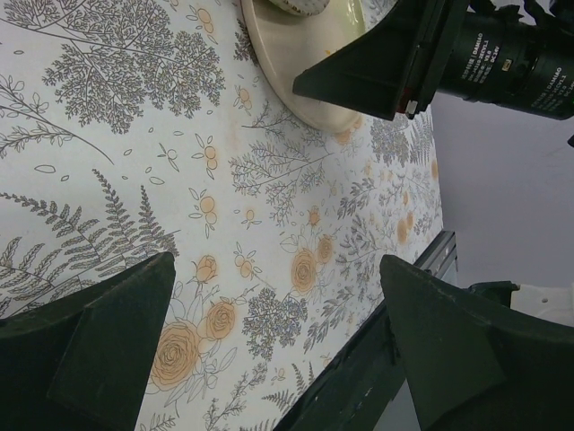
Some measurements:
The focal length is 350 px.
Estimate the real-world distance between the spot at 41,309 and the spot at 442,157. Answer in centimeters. 76.3 centimeters
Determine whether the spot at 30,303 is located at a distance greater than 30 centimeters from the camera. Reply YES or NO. NO
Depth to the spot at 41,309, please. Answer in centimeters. 8.6 centimeters
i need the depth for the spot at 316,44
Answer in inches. 13.2 inches
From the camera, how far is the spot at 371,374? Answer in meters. 0.440 meters
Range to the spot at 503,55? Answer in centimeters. 23.5 centimeters
